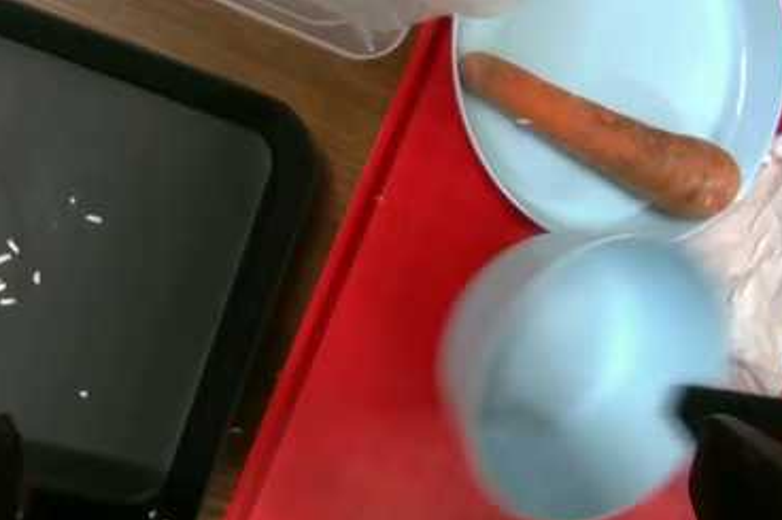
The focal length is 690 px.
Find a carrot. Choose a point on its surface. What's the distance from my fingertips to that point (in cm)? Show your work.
Where the fingertips would meet: pixel (358, 453), depth ~ 9.5 cm
Carrot: pixel (668, 166), depth ~ 31.1 cm
Ahead = object depth - fingertip depth = 31.1 - 9.5 = 21.6 cm
Right of the fingertips ~ 13.8 cm
Down from the fingertips ~ -5.3 cm
Straight-line distance = sqrt(ahead**2 + right**2 + down**2) = sqrt(21.6**2 + 13.8**2 + (-5.3)**2) = 26.2 cm
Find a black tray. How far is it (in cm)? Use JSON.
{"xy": [105, 126], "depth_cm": 27.3}
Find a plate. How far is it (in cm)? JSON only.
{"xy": [649, 24], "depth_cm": 33.9}
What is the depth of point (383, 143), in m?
0.301
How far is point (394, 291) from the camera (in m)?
0.314
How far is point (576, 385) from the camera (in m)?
0.297
